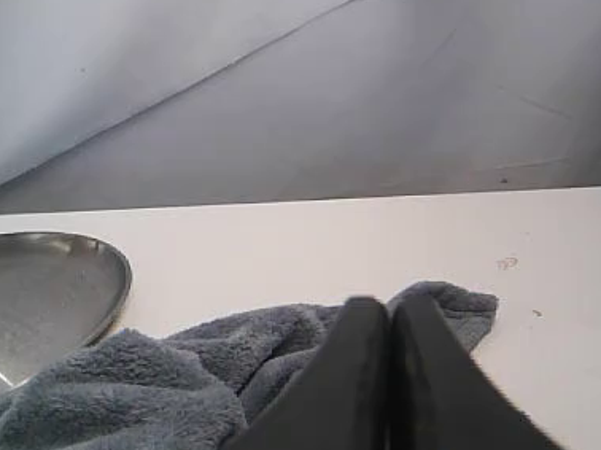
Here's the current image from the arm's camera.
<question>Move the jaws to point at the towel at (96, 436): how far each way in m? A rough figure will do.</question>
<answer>Shift it 0.11 metres to the left and 0.13 metres down.</answer>
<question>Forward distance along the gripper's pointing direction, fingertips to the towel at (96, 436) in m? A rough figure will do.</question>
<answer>Approximately 0.16 metres.</answer>
